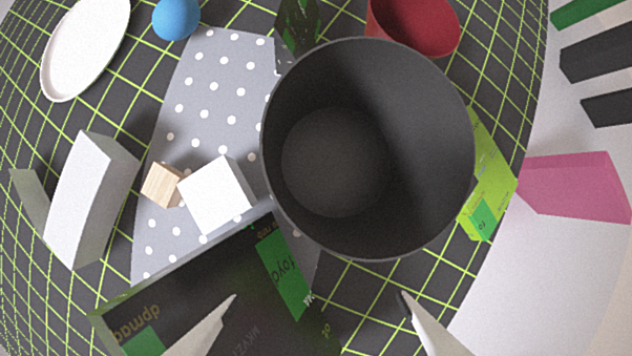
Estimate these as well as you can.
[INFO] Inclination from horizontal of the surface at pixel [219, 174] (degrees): 0°
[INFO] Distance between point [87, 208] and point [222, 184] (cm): 14.5 cm
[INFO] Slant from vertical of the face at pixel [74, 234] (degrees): 89°
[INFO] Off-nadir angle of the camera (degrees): 7°
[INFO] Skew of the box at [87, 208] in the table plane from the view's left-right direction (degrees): 56°
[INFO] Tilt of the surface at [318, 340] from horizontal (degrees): 62°
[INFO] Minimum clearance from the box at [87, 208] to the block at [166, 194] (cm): 3.1 cm
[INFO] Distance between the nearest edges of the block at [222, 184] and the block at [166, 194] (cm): 0.7 cm
